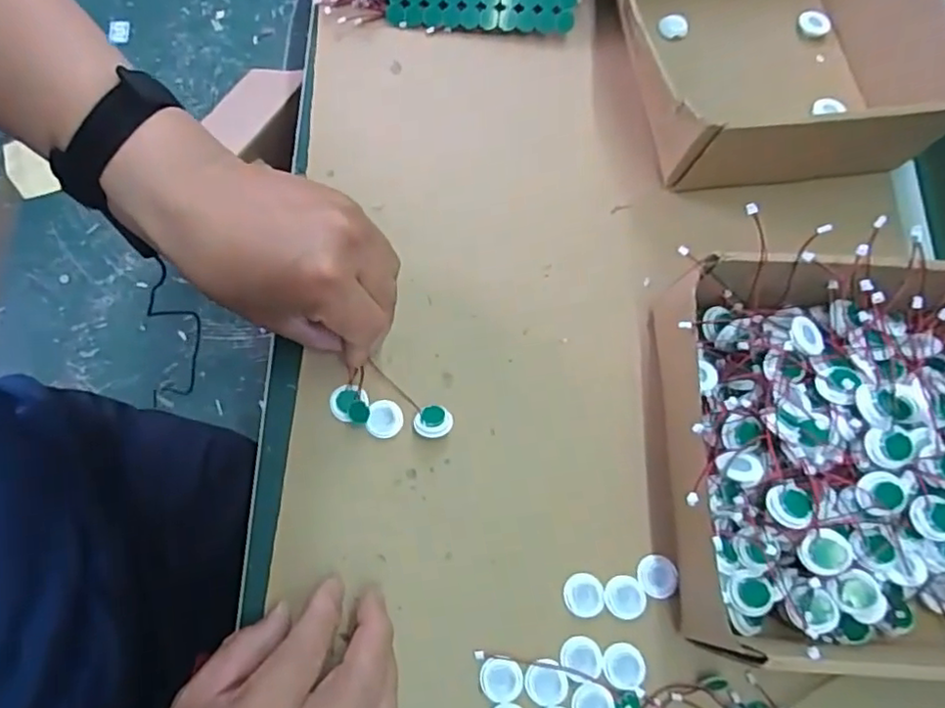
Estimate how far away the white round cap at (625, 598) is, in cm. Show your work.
Edges: (625, 574), (625, 621)
True span ~ 2.6 cm
Apparent span = 621 - 574 = 47 px
Focal length ~ 630 px
Distance = focal length * true span / apparent span = 630 * 2.6 / 47 = 34.9 cm
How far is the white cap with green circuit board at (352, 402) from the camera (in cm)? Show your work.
Edges: (352, 384), (352, 425)
True span ~ 2.5 cm
Apparent span = 425 - 384 = 41 px
Distance = focal length * true span / apparent span = 630 * 2.5 / 41 = 38.4 cm
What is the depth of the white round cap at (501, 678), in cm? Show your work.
Edges: (497, 658), (497, 704)
True span ~ 2.5 cm
Apparent span = 704 - 658 = 46 px
Distance = focal length * true span / apparent span = 630 * 2.5 / 46 = 34.2 cm
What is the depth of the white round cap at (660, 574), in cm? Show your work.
Edges: (657, 554), (657, 600)
True span ~ 2.6 cm
Apparent span = 600 - 554 = 46 px
Distance = focal length * true span / apparent span = 630 * 2.6 / 46 = 35.6 cm
